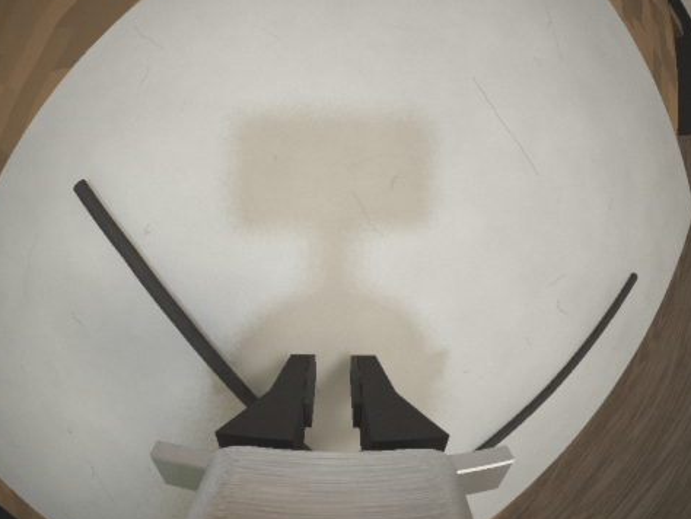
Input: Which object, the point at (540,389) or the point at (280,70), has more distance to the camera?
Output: point at (540,389)
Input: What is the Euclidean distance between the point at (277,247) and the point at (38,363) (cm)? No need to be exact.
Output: 12
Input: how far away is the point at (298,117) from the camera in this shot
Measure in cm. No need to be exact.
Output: 9
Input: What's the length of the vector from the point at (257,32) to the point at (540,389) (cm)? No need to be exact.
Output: 21
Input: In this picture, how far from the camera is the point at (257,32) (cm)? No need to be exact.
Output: 9
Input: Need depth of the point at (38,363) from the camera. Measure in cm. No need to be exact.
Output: 8
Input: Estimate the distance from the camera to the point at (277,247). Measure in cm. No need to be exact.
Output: 10
